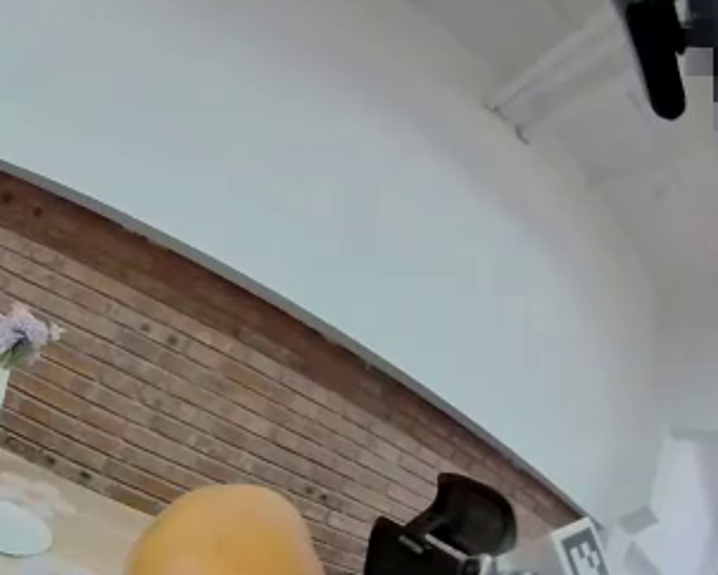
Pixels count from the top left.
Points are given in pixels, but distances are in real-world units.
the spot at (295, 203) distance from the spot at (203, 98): 42.4 cm
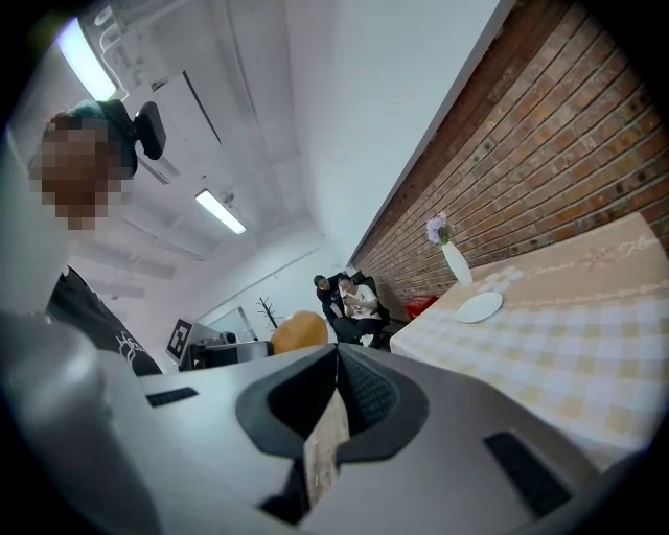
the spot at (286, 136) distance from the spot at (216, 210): 145.2 cm
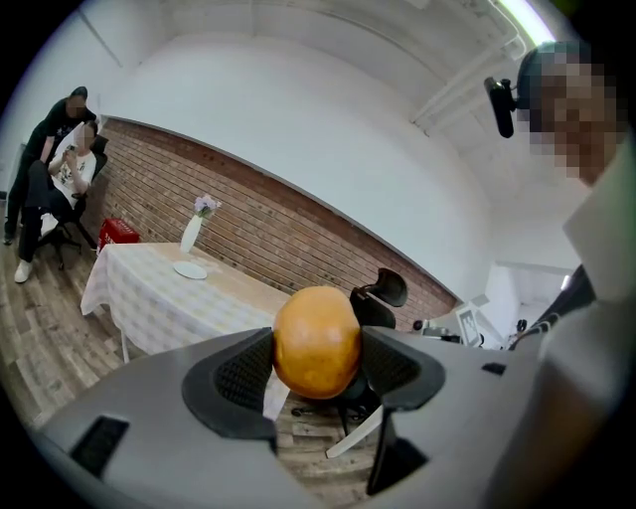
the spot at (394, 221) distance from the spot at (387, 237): 15.0 cm
